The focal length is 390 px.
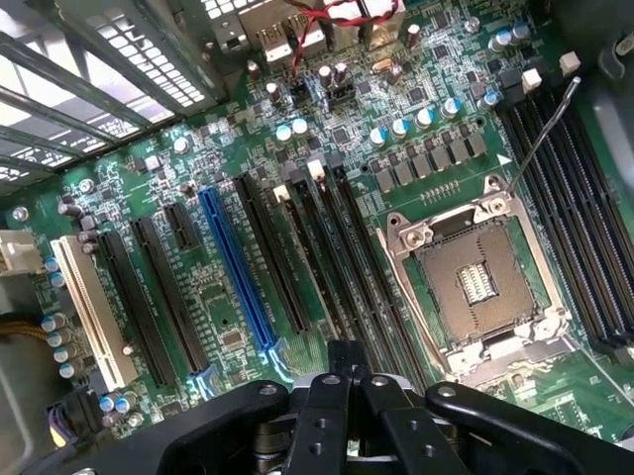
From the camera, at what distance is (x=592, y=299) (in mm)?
207

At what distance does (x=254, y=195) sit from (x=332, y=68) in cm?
7.9

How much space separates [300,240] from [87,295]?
0.12 m

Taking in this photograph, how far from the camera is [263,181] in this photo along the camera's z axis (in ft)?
0.69

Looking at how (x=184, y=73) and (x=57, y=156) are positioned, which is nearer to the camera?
(x=184, y=73)

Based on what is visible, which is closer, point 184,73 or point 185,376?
point 184,73

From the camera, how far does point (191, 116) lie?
216 mm

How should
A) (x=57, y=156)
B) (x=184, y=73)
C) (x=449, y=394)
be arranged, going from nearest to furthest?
(x=449, y=394)
(x=184, y=73)
(x=57, y=156)

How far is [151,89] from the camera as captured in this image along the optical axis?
0.565 feet

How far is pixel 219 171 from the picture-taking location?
0.22 m

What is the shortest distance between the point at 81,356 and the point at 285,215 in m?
0.14

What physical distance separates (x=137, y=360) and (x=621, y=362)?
25.3cm

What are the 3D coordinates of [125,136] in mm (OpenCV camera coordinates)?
(-104, -57, 210)

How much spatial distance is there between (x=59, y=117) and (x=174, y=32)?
0.215 ft

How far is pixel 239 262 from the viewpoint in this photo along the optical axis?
20.5cm

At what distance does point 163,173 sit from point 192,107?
0.04m

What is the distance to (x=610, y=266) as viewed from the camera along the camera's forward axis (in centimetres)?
20.2

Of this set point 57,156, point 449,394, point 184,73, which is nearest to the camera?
point 449,394

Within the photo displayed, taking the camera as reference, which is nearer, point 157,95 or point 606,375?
point 157,95

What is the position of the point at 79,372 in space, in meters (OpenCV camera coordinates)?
(-0.134, 0.074, 0.218)

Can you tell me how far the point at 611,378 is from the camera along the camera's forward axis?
0.678 ft

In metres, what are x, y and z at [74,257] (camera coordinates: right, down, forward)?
(-0.128, 0.008, 0.204)

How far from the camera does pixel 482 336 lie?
0.679 feet
